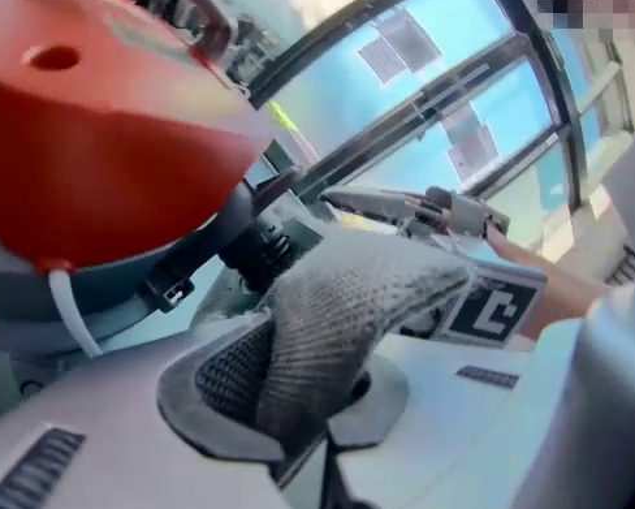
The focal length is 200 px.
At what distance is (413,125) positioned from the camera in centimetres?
109.8

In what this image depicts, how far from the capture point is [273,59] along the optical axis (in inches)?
33.34

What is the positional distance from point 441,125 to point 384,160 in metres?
0.490

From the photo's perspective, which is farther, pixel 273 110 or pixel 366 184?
pixel 366 184

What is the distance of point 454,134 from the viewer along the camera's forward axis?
1.145 meters

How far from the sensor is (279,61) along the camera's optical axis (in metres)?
0.858

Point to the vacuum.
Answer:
[59, 139]

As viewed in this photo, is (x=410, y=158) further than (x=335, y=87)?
Yes

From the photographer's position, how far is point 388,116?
3.544ft

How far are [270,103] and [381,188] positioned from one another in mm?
992

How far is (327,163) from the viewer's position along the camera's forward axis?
1265mm

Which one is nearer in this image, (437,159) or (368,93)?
(368,93)

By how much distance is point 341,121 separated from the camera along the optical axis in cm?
113.4

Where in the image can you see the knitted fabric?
(350, 309)

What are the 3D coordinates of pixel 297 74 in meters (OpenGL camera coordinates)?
(-0.081, 1.135, -0.949)

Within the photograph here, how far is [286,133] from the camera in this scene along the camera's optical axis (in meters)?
1.184

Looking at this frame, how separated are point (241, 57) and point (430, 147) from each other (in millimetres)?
1532

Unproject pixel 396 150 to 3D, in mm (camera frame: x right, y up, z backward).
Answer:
(556, 681, -1212)

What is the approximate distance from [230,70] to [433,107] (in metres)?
1.478
